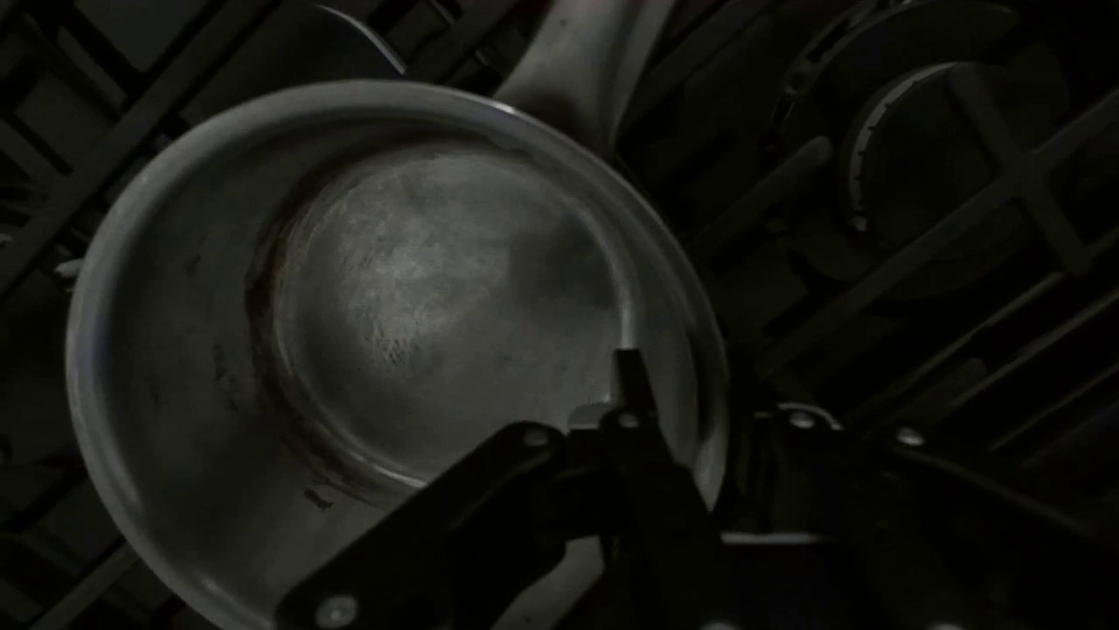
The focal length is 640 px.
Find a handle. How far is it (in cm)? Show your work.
Position in the image: (577, 73)
Edges: (536, 35), (637, 78)
Size in pixels = sqrt((637 - 536)**2 + (78 - 35)**2) = 110 px
Actual size ~ 3.1 cm
Distance from the camera = focal length * actual size / size in pixels = 640 * 3.1 / 110 = 18.0 cm
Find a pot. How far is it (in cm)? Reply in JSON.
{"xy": [382, 263], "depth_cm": 20.7}
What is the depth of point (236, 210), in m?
0.180
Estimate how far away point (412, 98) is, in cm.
14.3
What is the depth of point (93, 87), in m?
0.239
